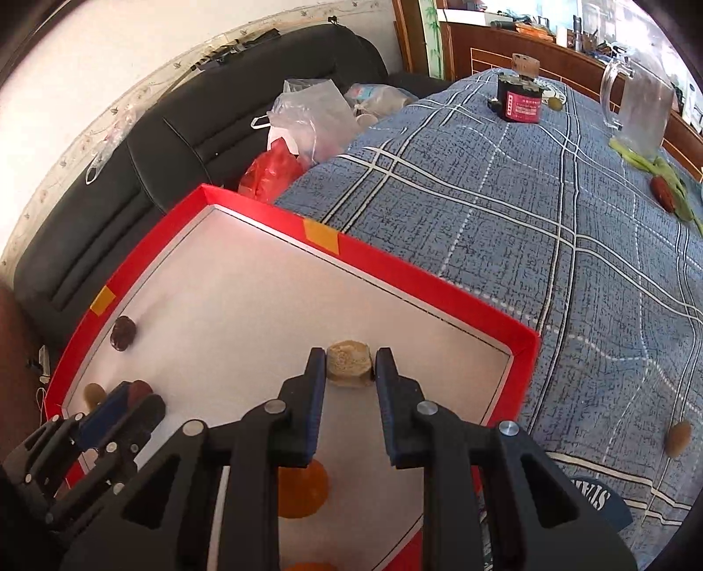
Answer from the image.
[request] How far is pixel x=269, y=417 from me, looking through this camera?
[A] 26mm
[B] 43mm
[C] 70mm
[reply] [C] 70mm
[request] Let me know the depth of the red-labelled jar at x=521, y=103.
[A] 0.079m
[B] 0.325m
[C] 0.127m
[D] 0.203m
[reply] [D] 0.203m
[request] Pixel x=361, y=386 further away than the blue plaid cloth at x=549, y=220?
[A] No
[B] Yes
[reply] [A] No
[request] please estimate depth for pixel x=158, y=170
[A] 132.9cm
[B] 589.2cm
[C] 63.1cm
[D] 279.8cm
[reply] [C] 63.1cm
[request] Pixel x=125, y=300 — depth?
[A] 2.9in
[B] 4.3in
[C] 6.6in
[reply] [C] 6.6in
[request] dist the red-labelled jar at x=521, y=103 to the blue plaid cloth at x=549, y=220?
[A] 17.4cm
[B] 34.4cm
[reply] [A] 17.4cm
